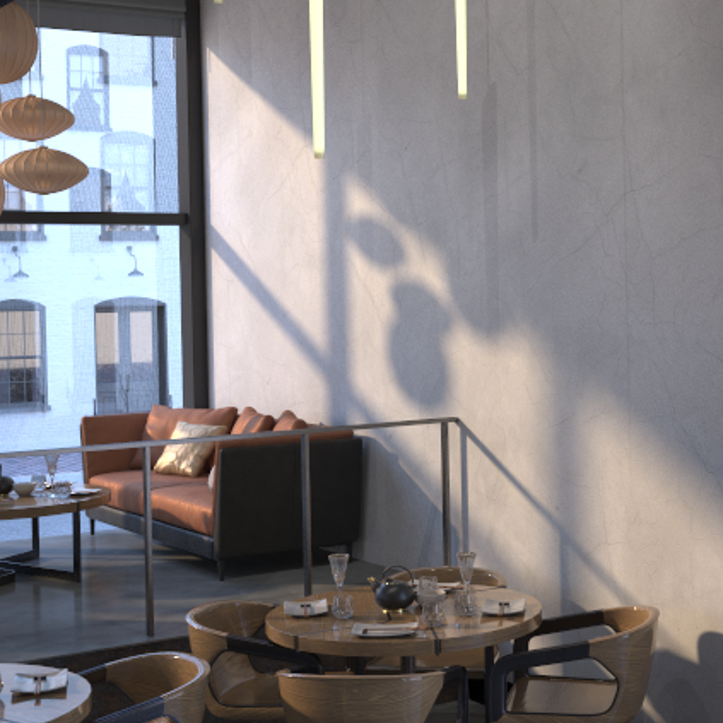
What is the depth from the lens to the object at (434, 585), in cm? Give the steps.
Opposite edges: (410, 581), (463, 587)
Real span across the view ~ 22.6 cm
Span in pixels = sqrt((463 - 410)**2 + (587 - 581)**2) = 53 px
Focal length ~ 1520 px
Distance = focal length * real span / span in pixels = 1520 * 22.6 / 53 = 648.2 cm
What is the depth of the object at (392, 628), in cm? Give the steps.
Opposite edges: (351, 629), (425, 628)
Real span across the view ~ 27.6 cm
Span in pixels = sqrt((425 - 351)**2 + (629 - 628)**2) = 74 px
Distance = focal length * real span / span in pixels = 1520 * 27.6 / 74 = 566.9 cm
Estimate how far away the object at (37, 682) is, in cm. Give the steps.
Opposite edges: (13, 683), (68, 681)
Real span across the view ~ 18.1 cm
Span in pixels = sqrt((68 - 13)**2 + (683 - 681)**2) = 55 px
Distance = focal length * real span / span in pixels = 1520 * 18.1 / 55 = 500.2 cm
